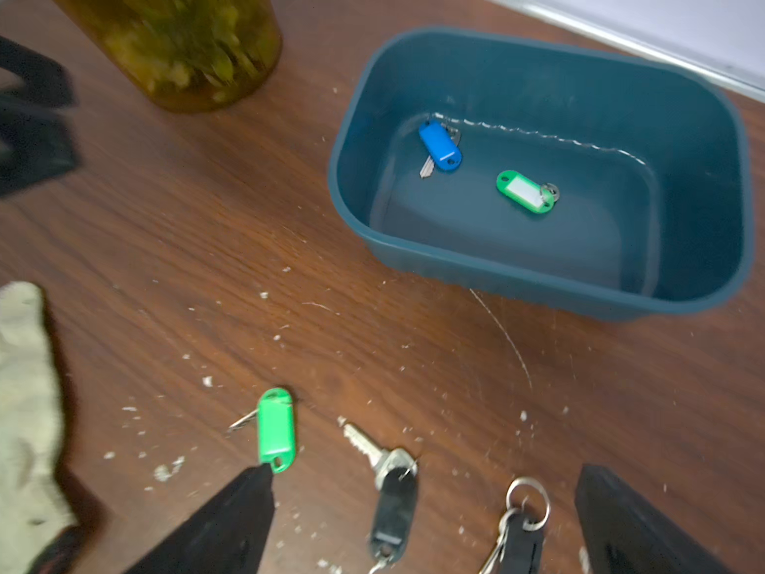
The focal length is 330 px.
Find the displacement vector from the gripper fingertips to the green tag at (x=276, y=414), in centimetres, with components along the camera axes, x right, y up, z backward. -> (-9.0, -2.4, -12.9)
